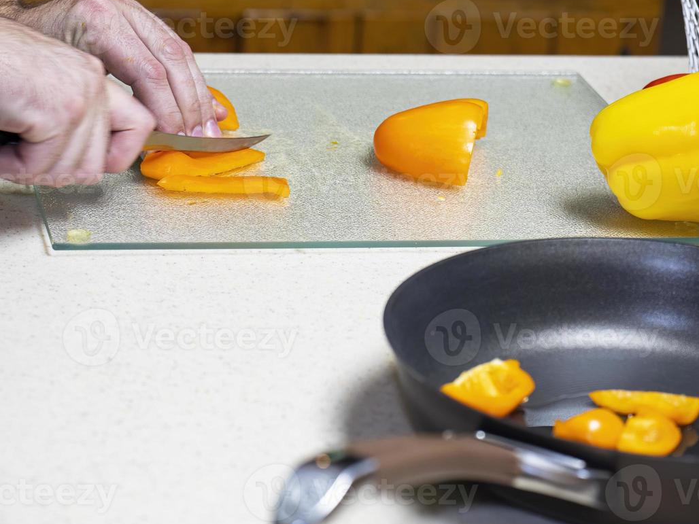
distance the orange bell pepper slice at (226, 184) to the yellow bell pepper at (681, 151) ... 265 millimetres
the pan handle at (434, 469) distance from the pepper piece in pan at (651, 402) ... 144 millimetres
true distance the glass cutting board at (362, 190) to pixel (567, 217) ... 124 millimetres
